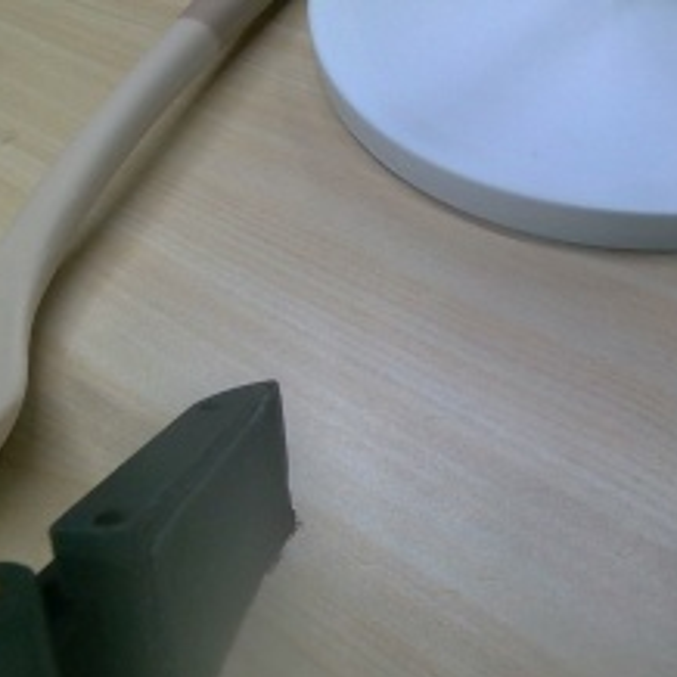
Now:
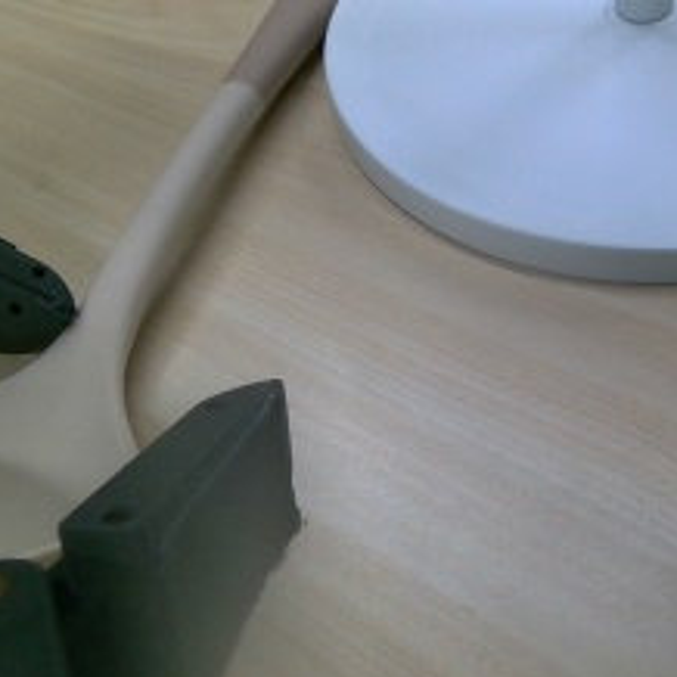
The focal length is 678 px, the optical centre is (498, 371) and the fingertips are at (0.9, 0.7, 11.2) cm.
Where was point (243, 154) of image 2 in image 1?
[196, 99]
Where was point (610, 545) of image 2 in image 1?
[604, 525]
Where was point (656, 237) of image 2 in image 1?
[655, 201]
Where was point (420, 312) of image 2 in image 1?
[404, 276]
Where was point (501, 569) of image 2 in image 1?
[489, 550]
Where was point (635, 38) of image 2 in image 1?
out of view
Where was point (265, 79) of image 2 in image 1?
[222, 19]
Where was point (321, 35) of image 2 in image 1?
out of view
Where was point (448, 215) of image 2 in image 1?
[433, 174]
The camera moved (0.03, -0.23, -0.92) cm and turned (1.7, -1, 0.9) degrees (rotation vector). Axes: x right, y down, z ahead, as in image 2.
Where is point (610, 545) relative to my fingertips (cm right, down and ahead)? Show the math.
In image 1: (604, 525)
Lens distortion: small
With the camera's turn undone = (604, 525) rotated by (-1.7, 1, -0.9) degrees = (620, 545)
Shift in x = 620 - 610 = 10 px
Pixels from centre = 620 - 498 = 122 px
Depth = (focal length * move right - pixels from centre * move ahead) / shift = (678 * 0.03 - 122 * (-0.92)) / 10 = (20.34 - (-112.24)) / 10 = 132.58 / 10 = 13.3 cm
Right of the camera = (x - centre x) * depth / focal length = (610 - 498) * 13.3 / 678 = 2.2 cm
Down from the camera = (y - centre y) * depth / focal length = (545 - 371) * 13.3 / 678 = 3.4 cm
Offset = (right, down, depth) - fingertips = (2.2, 3.4, 13.3) - (0.9, 0.7, 11.2) = (1.3, 2.7, 2.1) cm
Between the fingers? no
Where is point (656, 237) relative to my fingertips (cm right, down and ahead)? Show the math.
In image 1: (655, 201)
Lens distortion: small
With the camera's turn undone = (655, 201) rotated by (-1.7, 1, -0.9) degrees = (664, 219)
Shift in y = 219 - 237 = -18 px
Pixels from centre = 219 - 371 = -152 px
Depth = (focal length * move down - pixels from centre * move ahead) / shift = (678 * (-0.23) - (-152) * (-0.92)) / (-18) = (-155.94 - 139.84) / (-18) = -295.78 / (-18) = 16.4 cm
Right of the camera = (x - centre x) * depth / focal length = (656 - 498) * 16.4 / 678 = 3.8 cm
Down from the camera = (y - centre y) * depth / focal length = (237 - 371) * 16.4 / 678 = -3.2 cm
Offset = (right, down, depth) - fingertips = (3.8, -3.2, 16.4) - (0.9, 0.7, 11.2) = (2.9, -3.9, 5.2) cm
Between the fingers? no
